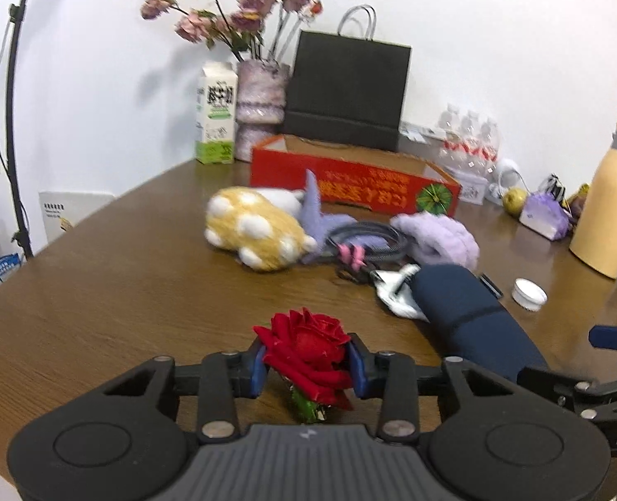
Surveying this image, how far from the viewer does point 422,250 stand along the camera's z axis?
0.296 meters

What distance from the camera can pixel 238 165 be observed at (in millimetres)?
643

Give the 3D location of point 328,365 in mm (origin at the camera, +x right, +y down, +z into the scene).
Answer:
(8, 48, 123)

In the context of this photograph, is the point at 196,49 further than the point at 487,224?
Yes

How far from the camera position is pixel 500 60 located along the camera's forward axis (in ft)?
1.987

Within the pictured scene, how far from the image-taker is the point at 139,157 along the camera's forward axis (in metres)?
0.802

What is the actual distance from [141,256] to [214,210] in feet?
0.287

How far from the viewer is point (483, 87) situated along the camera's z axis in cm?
65.2

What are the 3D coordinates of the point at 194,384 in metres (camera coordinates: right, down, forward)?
(-0.038, 0.044, 0.090)

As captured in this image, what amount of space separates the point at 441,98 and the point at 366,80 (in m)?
0.241

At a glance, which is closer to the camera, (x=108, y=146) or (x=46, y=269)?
(x=46, y=269)

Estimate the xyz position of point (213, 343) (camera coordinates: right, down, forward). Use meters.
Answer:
(-0.062, 0.060, 0.186)

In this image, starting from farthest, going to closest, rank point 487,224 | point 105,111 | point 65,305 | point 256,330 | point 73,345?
point 105,111 > point 487,224 > point 65,305 > point 73,345 > point 256,330

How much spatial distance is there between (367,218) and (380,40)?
53.5 cm

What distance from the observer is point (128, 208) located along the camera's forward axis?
14.73 inches

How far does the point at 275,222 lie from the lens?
24.9 centimetres

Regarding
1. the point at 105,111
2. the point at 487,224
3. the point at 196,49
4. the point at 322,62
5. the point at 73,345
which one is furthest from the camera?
the point at 105,111

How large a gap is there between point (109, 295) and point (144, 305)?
3.7cm

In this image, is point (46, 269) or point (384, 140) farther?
point (384, 140)

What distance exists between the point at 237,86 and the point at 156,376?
672 millimetres

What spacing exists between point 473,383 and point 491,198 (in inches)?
32.12

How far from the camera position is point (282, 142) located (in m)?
0.618

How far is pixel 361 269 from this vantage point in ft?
0.899
